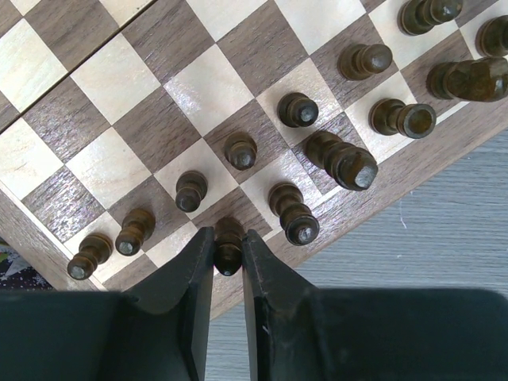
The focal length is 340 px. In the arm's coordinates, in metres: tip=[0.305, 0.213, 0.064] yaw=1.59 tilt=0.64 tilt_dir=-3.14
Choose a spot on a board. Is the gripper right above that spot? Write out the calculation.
Board: at (186, 79)
Where the gripper would land: (226, 236)
Gap right in the picture ~ -0.017 m
Gap up in the picture ~ 0.067 m
Picture right, in the arm's axes = (cos(yaw), sin(yaw)) = (cos(1.59), sin(1.59)) = (-0.019, 1.000)
Picture up, in the arm's axes = (-sin(yaw), cos(yaw)) = (-1.000, -0.019)
Move = gap right * picture right + gap up * picture up = -0.017 * (-0.019, 1.000) + 0.067 * (-1.000, -0.019) = (-0.067, -0.018) m
New position = tip + move = (0.305, 0.213) + (-0.067, -0.018) = (0.238, 0.195) m
Distance to move = sqrt((-0.067)**2 + (-0.018)**2) = 0.069 m
Lined up (within 0.02 m)? 0.069 >= 0.02, so no
